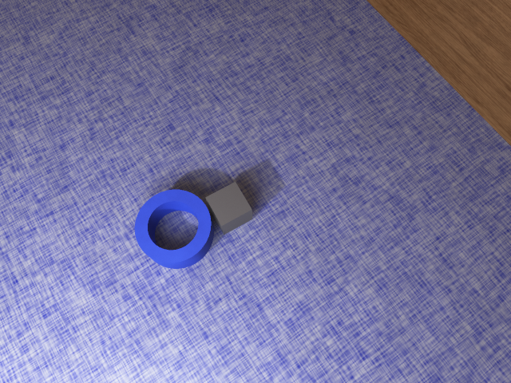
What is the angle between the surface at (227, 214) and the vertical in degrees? 90°
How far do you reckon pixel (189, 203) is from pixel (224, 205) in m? 0.054 m
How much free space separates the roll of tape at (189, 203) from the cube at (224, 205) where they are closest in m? 0.005 m
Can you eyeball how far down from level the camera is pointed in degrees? 70°
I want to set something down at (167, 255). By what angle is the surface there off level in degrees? 0°
